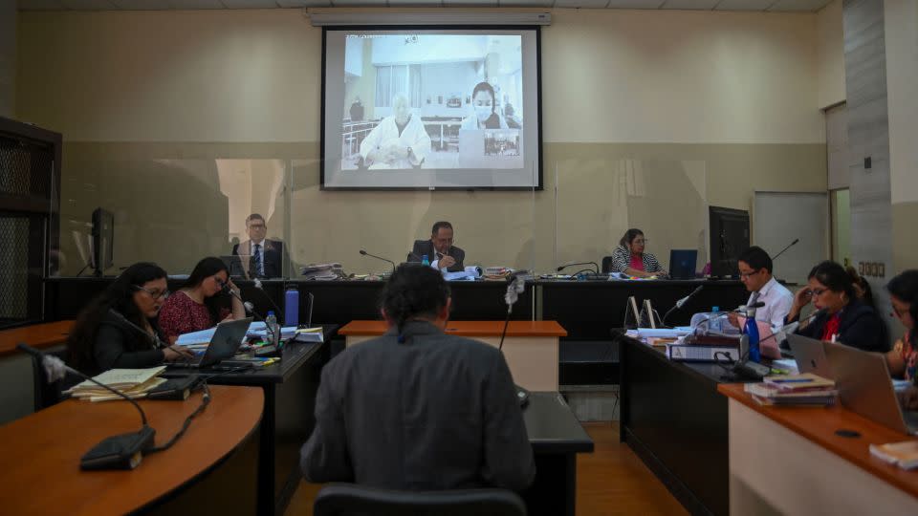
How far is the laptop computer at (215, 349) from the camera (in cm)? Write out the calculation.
Edges: (173, 365), (251, 318)
True size ~ 40.0 cm
Size in the image = sqrt((251 - 173)**2 + (365 - 318)**2) = 91 px
Focal length ~ 540 px
Distance = focal length * true size / size in the image = 540 * 40.0 / 91 = 237.4 cm
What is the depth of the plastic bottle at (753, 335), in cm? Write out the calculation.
Edges: (749, 307), (756, 363)
True size ~ 25.4 cm
Size in the image = sqrt((756 - 749)**2 + (363 - 307)**2) = 56 px
Distance = focal length * true size / size in the image = 540 * 25.4 / 56 = 244.9 cm
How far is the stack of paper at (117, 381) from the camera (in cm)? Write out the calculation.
Edges: (69, 388), (166, 379)
True size ~ 35.2 cm
Size in the image = sqrt((166 - 69)**2 + (388 - 379)**2) = 97 px
Distance = focal length * true size / size in the image = 540 * 35.2 / 97 = 196.0 cm
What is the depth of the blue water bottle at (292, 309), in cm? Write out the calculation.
Edges: (292, 287), (291, 326)
True size ~ 26.2 cm
Size in the image = sqrt((292 - 291)**2 + (326 - 287)**2) = 39 px
Distance = focal length * true size / size in the image = 540 * 26.2 / 39 = 362.8 cm
